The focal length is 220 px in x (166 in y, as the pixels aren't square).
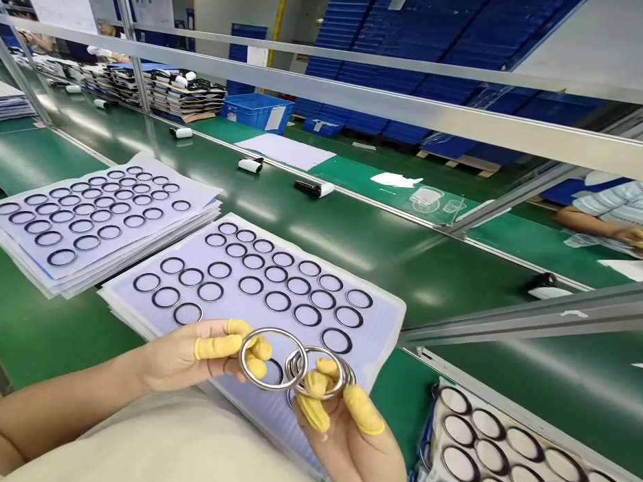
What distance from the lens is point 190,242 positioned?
465 millimetres

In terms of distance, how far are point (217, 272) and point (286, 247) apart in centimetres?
20.1

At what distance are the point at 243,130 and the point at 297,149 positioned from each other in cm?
52.8

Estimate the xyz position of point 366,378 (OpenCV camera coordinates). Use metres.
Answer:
(0.065, 0.310, 0.439)

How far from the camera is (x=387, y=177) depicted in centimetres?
139.0

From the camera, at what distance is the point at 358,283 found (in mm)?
577

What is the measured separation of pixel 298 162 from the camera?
1213 mm

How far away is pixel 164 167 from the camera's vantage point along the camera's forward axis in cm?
62.5

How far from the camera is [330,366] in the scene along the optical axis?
0.222 meters

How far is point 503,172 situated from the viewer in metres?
4.782

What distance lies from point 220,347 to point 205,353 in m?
0.014

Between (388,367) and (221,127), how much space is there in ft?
6.033

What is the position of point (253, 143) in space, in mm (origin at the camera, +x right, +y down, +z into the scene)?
(-404, -817, 1299)

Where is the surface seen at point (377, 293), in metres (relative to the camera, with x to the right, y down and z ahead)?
(0.110, 0.155, 0.583)

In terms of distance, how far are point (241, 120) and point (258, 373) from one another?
76.63 inches

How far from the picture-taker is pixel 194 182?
2.045 ft

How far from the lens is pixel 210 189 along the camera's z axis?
24.39 inches

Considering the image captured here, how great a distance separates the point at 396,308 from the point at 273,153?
115.9cm
